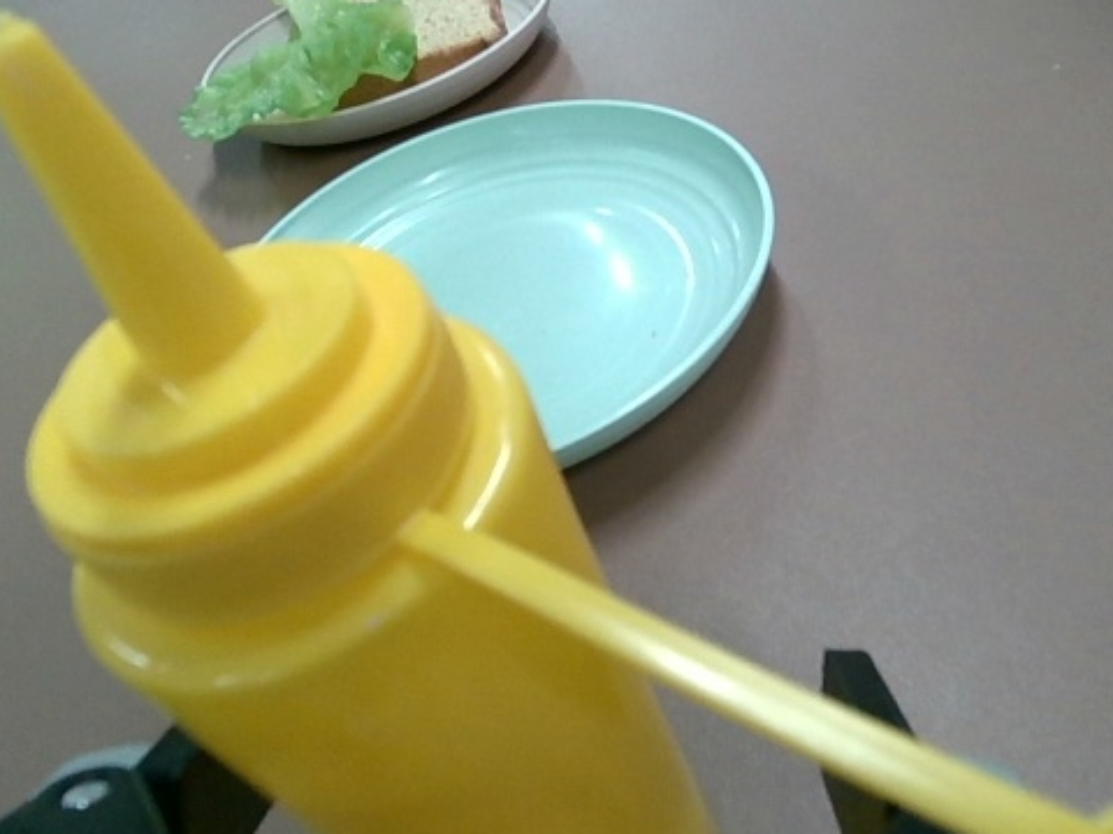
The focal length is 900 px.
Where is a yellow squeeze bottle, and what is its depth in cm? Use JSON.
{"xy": [279, 406], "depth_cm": 7.1}
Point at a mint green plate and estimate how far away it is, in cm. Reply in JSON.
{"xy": [599, 232], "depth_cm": 33.7}
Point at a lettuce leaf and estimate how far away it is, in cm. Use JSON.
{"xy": [300, 77], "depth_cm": 42.8}
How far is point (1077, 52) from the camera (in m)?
0.37
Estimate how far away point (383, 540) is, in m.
0.07
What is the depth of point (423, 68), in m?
0.46
